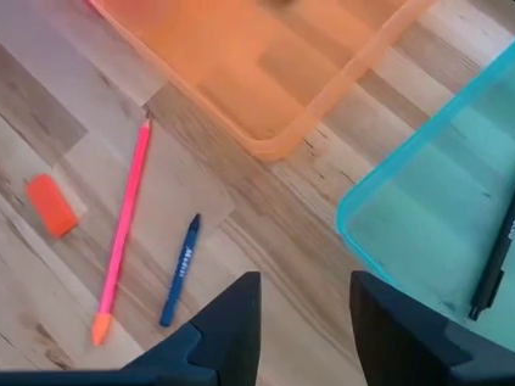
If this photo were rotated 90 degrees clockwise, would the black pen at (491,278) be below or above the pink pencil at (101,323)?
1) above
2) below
2) below
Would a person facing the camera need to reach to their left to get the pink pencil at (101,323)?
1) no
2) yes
1) no
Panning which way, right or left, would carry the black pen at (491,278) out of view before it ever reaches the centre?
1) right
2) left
2) left
